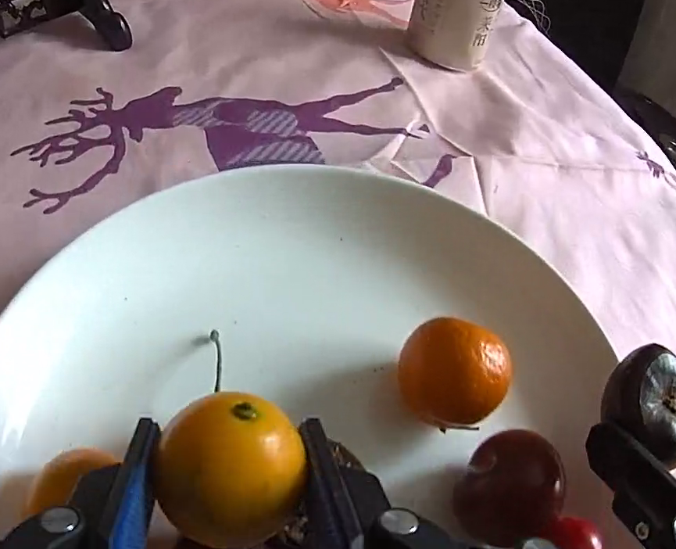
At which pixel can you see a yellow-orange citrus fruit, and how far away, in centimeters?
(230, 468), 8.6 centimeters

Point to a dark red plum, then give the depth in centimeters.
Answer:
(508, 488), 13.3 centimeters

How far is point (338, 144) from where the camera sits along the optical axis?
25.7 centimetres

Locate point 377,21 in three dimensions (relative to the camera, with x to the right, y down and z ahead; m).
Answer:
(0.043, -0.214, 0.371)

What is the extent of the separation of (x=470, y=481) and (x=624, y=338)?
0.146m

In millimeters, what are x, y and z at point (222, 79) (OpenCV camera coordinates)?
(-68, -125, 282)

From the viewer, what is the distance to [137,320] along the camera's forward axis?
163 millimetres

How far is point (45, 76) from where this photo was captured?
0.862 feet

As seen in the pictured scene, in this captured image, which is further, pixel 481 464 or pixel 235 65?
pixel 235 65

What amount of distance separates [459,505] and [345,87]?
24.9 cm

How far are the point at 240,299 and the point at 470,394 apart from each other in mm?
93

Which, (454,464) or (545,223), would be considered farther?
(545,223)

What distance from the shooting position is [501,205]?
25.4 centimetres

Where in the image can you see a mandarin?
(455, 369)

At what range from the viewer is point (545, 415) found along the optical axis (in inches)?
7.14

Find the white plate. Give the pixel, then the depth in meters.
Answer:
[305, 249], 0.196 meters

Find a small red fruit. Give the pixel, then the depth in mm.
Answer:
[577,547], 131 mm

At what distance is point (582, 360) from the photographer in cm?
18.2

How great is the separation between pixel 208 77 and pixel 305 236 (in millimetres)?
156

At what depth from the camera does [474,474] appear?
5.52 inches

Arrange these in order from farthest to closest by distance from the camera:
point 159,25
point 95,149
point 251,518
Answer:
point 159,25 > point 95,149 > point 251,518

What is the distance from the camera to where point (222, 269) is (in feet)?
0.599
